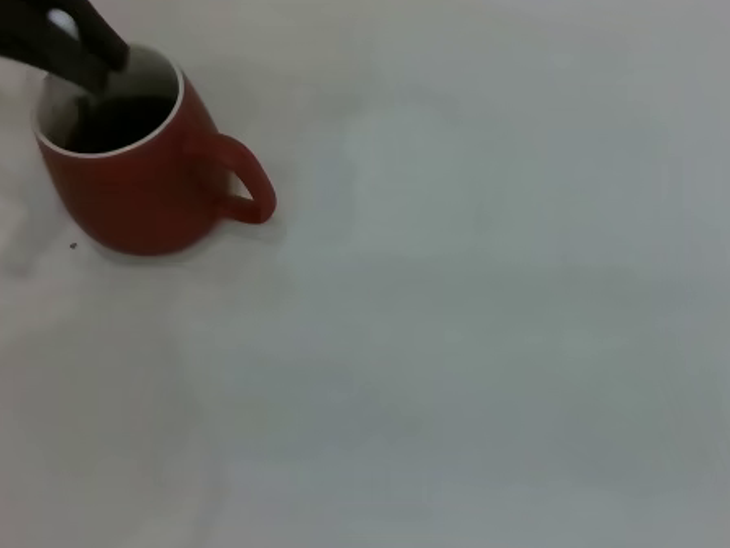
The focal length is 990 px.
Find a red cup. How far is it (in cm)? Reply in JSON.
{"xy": [147, 198], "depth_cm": 53.4}
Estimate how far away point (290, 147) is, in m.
0.619
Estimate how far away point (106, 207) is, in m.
0.538
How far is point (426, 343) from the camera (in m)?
0.544
